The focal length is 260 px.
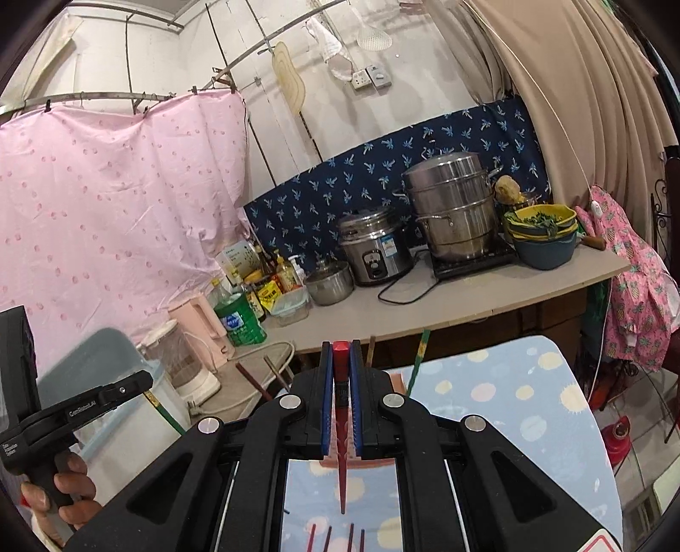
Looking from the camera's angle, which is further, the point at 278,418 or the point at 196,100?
the point at 196,100

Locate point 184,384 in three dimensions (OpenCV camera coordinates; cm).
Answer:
(-44.3, 27.8, 60.6)

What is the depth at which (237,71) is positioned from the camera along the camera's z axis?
1.027m

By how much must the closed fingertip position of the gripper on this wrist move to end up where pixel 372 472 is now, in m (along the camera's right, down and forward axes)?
(0.047, 0.265, 0.216)

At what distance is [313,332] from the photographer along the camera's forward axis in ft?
2.705

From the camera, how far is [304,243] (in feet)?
4.301

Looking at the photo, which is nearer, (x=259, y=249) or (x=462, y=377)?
(x=462, y=377)

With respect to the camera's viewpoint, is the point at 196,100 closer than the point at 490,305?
No

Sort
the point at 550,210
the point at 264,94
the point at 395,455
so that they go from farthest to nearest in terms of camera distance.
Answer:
the point at 264,94 > the point at 550,210 > the point at 395,455

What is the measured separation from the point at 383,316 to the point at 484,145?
0.837 m

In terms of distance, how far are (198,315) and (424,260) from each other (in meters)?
0.850

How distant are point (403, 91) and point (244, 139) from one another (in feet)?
2.744

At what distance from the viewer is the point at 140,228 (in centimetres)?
70.1

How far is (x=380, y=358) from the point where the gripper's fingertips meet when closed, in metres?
0.746

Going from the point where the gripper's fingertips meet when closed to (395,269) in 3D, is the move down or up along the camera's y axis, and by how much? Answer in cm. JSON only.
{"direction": "up", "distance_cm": 9.3}

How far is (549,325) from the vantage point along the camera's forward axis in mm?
636

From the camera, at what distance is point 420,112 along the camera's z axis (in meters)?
0.972

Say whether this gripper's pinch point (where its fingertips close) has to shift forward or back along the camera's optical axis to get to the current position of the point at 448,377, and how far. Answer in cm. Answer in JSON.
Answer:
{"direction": "forward", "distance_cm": 34.7}

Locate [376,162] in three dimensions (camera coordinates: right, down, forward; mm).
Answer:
(144, -517, 1021)

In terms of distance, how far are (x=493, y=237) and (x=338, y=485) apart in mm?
791

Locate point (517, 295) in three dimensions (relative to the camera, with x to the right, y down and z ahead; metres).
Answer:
(0.446, 0.025, 0.564)

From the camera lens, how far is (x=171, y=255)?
2.698 feet

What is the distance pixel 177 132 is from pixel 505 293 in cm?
138.4

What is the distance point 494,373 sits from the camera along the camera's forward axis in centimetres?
42.5

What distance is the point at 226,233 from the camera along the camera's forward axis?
3.827ft

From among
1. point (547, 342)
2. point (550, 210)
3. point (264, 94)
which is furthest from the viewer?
point (264, 94)

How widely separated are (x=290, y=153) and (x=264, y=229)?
0.422 m
